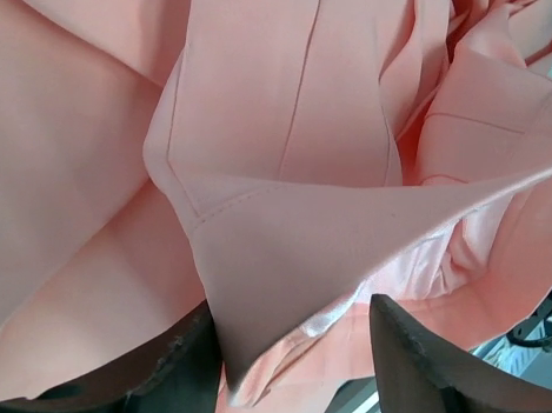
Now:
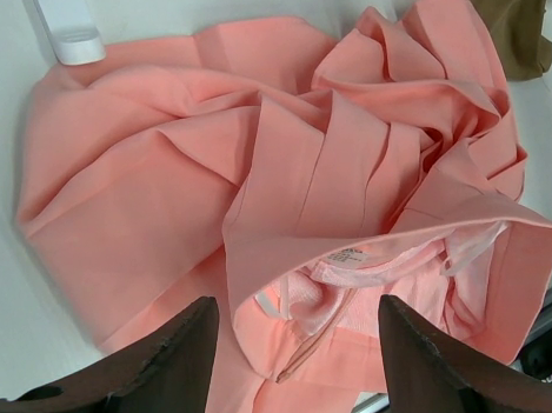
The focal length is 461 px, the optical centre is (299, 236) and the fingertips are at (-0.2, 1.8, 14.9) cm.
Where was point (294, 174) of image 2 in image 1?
[271, 63]
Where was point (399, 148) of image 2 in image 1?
[426, 18]
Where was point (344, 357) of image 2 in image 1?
[328, 340]
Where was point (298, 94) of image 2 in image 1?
out of view
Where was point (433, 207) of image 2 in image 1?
[493, 114]
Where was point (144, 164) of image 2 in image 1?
out of view
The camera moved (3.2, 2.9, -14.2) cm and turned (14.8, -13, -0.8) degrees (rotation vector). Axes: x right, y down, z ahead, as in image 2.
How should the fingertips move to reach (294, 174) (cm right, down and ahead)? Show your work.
In image 1: (271, 63)
Lens distortion: small
Corrected for the turn = (271, 63) rotated by (-14.8, 13, 0.8) degrees = (377, 189)
Disparity in x = 377 − 294 = 83 px
Pixels from centre = 377 − 299 = 78 px
Depth = (focal length × move right − pixels from centre × move ahead) / disparity = (461 × 3.2 − 78 × (-14.2)) / 83 = (1475.2 − (-1107.6)) / 83 = 2582.8 / 83 = 31.1 cm
Right of the camera = (x − centre x) × depth / focal length = (294 − 299) × 31.1 / 461 = -0.3 cm
Down from the camera = (y − centre y) × depth / focal length = (174 − 236) × 31.1 / 461 = -4.2 cm
From the fingertips = (right, down, depth) − fingertips = (-0.3, -4.2, 31.1) − (-0.2, 1.8, 14.9) = (-0.1, -6.0, 16.2) cm
If I closed now, would that point be between the fingertips? no
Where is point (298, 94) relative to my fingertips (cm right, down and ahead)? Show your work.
In image 1: out of view, so can't triangulate
Estimated depth ≈ 36.6 cm
Right of the camera = (x − centre x) × depth / focal length = (298 − 299) × 36.6 / 461 = -0.1 cm
Down from the camera = (y − centre y) × depth / focal length = (94 − 236) × 36.6 / 461 = -11.3 cm
From the fingertips = (right, down, depth) − fingertips = (-0.1, -11.3, 36.6) − (-0.2, 1.8, 14.9) = (0.1, -13.1, 21.7) cm
If I closed now, would that point be between the fingertips? no
